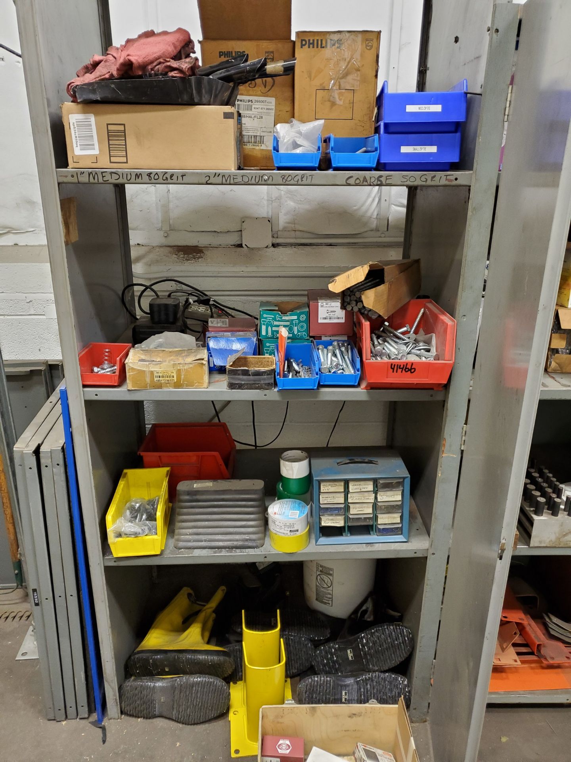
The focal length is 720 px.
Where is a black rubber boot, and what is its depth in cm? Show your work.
Position in the image: (175, 698)
Endpoints: (119, 697), (229, 698)
Span in the image = sqrt((229 - 119)^2 + (698 - 697)^2) = 110 px
True span: about 31.5 cm
Depth = focal length * true span / span in the image = 720 * 31.5 / 110 = 206.2 cm
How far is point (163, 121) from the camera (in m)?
1.624
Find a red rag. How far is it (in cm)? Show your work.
Position in the image: (142, 58)
Endpoints: (68, 83), (193, 47)
Span in the image = sqrt((193 - 68)^2 + (83 - 47)^2) = 130 px
True span: about 29.5 cm
Depth = focal length * true span / span in the image = 720 * 29.5 / 130 = 163.4 cm
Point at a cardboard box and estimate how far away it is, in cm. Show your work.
Position in the image: (152, 136)
Endpoints: (66, 135), (238, 139)
Span in the image = sqrt((238 - 66)^2 + (139 - 135)^2) = 172 px
True span: about 39.1 cm
Depth = focal length * true span / span in the image = 720 * 39.1 / 172 = 163.7 cm
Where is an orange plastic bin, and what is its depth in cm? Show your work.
Position in the image: (409, 367)
Endpoints: (362, 373), (455, 326)
Span in the image = sqrt((455 - 362)^2 + (373 - 326)^2) = 104 px
True span: about 25.4 cm
Depth = focal length * true span / span in the image = 720 * 25.4 / 104 = 175.8 cm
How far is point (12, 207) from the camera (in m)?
2.258
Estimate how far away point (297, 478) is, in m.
2.014
